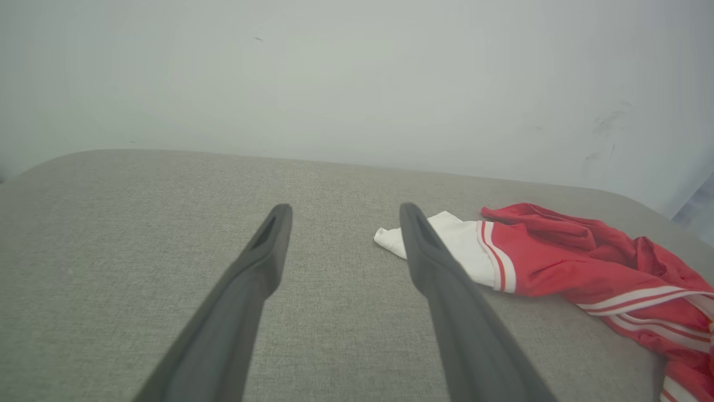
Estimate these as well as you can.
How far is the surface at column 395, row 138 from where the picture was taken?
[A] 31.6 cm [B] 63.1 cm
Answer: [B] 63.1 cm
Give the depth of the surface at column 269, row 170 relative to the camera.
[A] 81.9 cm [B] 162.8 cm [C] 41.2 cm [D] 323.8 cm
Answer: [C] 41.2 cm
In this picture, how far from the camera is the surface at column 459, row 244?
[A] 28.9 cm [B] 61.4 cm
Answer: [A] 28.9 cm
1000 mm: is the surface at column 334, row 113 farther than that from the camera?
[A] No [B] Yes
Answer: [A] No
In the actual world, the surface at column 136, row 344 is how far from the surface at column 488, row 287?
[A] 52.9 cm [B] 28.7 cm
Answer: [B] 28.7 cm
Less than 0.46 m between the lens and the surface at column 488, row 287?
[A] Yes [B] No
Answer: [A] Yes
